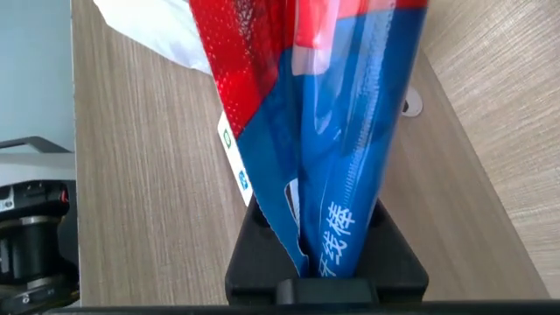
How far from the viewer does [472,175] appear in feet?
1.252

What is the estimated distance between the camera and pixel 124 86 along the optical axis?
30.2cm

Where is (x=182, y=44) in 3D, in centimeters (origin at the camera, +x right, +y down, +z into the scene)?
(-10.3, -12.0, 30.2)

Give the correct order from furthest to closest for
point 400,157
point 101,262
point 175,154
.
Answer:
point 400,157
point 175,154
point 101,262

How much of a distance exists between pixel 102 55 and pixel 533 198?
0.520 meters

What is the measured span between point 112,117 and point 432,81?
43.2cm

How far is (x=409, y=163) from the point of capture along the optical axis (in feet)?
1.190

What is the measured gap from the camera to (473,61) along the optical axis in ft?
1.256

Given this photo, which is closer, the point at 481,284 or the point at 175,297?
the point at 175,297

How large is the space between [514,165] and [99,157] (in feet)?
1.537

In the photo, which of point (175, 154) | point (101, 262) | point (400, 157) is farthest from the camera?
point (400, 157)

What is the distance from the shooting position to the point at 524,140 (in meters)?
0.338

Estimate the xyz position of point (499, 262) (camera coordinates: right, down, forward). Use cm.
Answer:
(26.1, 12.6, 33.9)

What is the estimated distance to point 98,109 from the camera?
284 mm

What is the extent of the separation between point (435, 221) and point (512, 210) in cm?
11.3

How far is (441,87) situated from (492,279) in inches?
10.57

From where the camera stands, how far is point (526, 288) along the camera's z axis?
0.336m

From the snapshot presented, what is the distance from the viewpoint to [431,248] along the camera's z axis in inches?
12.72

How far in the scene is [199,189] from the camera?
28.1 centimetres

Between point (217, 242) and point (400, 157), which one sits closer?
point (217, 242)

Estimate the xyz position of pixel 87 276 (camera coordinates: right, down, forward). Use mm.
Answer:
(-158, 98, 232)

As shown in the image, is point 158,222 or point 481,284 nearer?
point 158,222

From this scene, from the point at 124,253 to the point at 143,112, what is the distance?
0.139 metres
